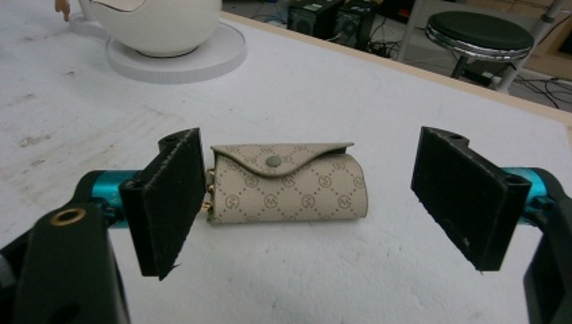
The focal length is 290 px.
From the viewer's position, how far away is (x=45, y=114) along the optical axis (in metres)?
0.262

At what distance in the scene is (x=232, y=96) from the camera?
1.002 ft

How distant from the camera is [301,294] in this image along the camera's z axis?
0.164 metres

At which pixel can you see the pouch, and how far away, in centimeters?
(290, 185), 19.0 centimeters

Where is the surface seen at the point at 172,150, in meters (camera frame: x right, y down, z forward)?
(-0.035, -0.003, 0.089)

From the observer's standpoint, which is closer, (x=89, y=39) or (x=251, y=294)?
(x=251, y=294)

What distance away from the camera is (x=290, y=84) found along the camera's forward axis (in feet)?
1.094

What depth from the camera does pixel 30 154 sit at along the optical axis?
0.737ft

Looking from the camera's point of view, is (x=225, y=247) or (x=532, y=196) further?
(x=225, y=247)

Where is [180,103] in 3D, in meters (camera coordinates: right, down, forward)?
(-0.104, -0.058, 0.289)

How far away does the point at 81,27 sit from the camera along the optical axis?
38.6 cm

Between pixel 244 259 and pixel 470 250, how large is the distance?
127 mm

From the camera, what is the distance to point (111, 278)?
5.0cm

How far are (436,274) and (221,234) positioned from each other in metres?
0.135

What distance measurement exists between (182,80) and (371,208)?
23.5cm

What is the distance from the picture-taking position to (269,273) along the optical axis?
6.76 inches

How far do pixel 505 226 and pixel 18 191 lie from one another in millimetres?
270

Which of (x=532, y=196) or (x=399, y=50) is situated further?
(x=399, y=50)
